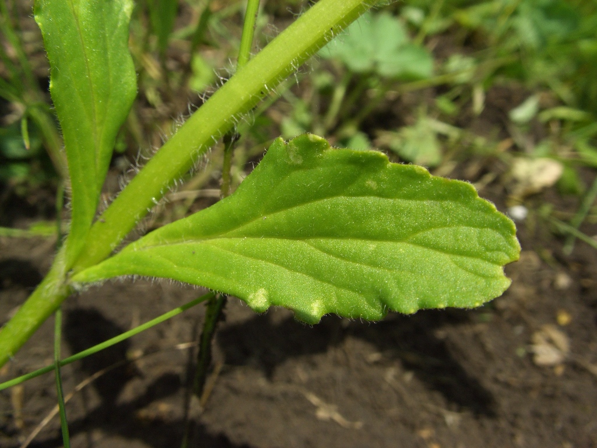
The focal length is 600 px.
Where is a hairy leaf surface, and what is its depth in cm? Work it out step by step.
Pixel: (332, 239)
Edges: (76, 277), (515, 235)
Size in pixels = √((515 − 76)² + (277 − 235)²) = 441 px
Actual size ≈ 4.9 cm
Distance from the camera = focal length × actual size ÷ size in pixels = 600 × 4.9 ÷ 441 = 6.7 cm
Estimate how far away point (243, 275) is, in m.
0.068
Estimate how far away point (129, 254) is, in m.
0.073
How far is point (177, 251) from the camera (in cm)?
7.1
